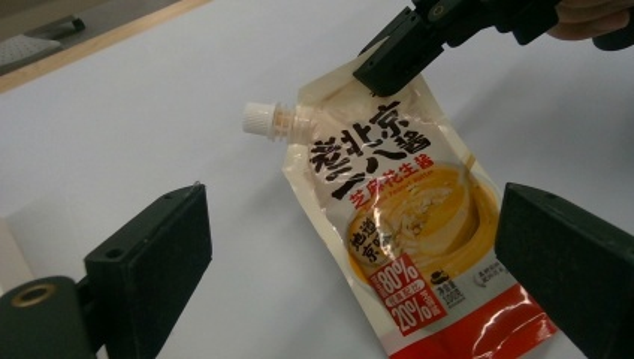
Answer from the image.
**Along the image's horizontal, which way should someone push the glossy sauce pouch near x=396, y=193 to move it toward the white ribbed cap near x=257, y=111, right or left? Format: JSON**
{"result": "left"}

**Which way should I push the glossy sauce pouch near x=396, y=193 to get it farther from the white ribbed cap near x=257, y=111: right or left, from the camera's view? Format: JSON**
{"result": "right"}

